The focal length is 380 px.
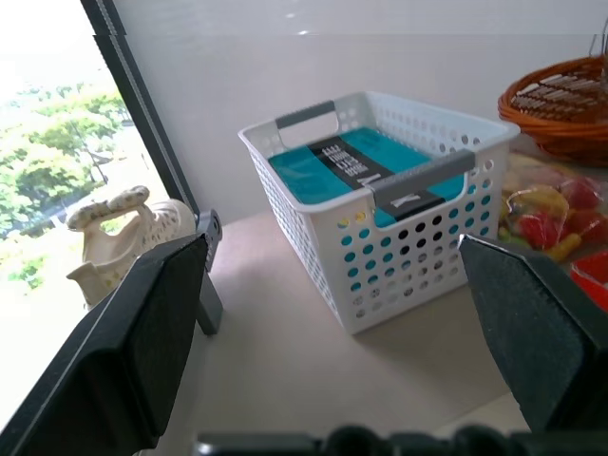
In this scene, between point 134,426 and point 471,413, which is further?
point 471,413

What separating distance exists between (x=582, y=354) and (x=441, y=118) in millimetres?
300

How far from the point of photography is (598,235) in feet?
1.01

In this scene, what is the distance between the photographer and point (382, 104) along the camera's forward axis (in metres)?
0.41

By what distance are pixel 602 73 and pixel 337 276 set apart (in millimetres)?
455

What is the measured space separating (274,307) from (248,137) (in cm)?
18.6

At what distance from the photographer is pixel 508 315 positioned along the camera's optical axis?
0.258ft

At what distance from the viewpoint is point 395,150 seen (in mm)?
388

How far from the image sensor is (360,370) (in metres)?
0.29

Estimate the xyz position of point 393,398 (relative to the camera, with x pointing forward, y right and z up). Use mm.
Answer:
(261, 63, -119)

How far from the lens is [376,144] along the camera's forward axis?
1.333 feet

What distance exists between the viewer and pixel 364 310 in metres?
0.29

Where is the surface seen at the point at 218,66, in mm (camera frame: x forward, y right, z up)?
(464, -106, 203)

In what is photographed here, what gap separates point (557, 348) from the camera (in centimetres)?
6.4

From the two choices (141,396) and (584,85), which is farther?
(584,85)

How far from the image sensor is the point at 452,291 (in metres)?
0.33

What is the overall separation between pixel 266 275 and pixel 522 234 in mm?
260

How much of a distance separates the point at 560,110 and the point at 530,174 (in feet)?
0.65

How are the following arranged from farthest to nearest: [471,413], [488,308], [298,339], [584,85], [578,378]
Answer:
[584,85] > [298,339] > [471,413] > [488,308] > [578,378]

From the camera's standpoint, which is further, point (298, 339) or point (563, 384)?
point (298, 339)

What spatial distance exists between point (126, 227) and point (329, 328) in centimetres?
18.9

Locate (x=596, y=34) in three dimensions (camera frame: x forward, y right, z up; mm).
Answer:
(538, 426, 284)

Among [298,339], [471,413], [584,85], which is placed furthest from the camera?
[584,85]
